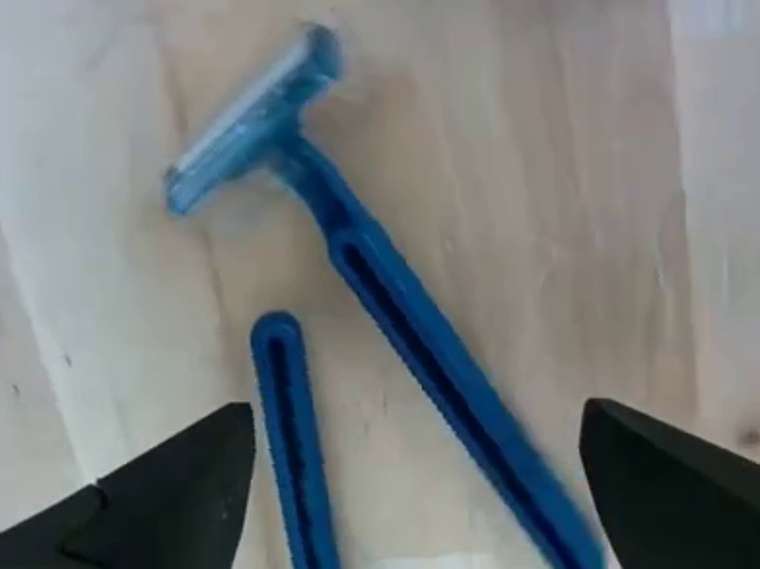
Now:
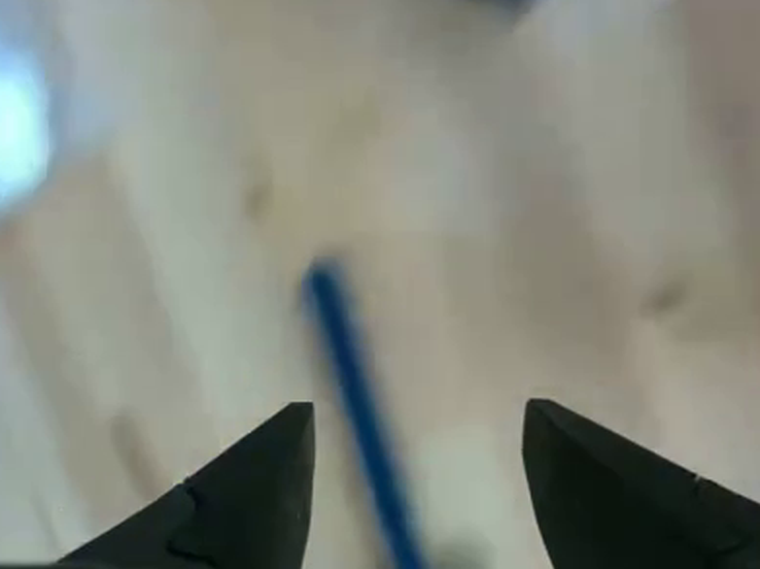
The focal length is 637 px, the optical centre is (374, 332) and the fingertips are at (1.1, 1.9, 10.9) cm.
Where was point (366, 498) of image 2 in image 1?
out of view
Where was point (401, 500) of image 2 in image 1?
out of view
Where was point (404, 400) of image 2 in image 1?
[369, 511]
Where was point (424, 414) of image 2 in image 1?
[392, 537]
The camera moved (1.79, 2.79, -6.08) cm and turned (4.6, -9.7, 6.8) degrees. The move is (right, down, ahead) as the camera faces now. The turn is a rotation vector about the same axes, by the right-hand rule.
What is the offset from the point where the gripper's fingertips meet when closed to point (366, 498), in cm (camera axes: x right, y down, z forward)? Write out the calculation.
In image 1: out of view, so can't triangulate
Depth by eye ≈ 20.3 cm
Right of the camera = (x - centre x) × depth / focal length = (366 - 374) × 20.3 / 637 = -0.3 cm
Down from the camera = (y - centre y) × depth / focal length = (498 - 332) × 20.3 / 637 = 5.3 cm
From the fingertips = (right, down, depth) - fingertips = (-0.3, 5.3, 20.3) - (1.1, 1.9, 10.9) = (-1.4, 3.4, 9.4) cm
Between the fingers? no
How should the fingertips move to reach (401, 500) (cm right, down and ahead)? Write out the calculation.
In image 1: out of view, so can't triangulate
Depth by eye ≈ 20.0 cm
Right of the camera = (x - centre x) × depth / focal length = (401 - 374) × 20.0 / 637 = 0.8 cm
Down from the camera = (y - centre y) × depth / focal length = (500 - 332) × 20.0 / 637 = 5.3 cm
From the fingertips = (right, down, depth) - fingertips = (0.8, 5.3, 20.0) - (1.1, 1.9, 10.9) = (-0.3, 3.4, 9.1) cm
Between the fingers? no
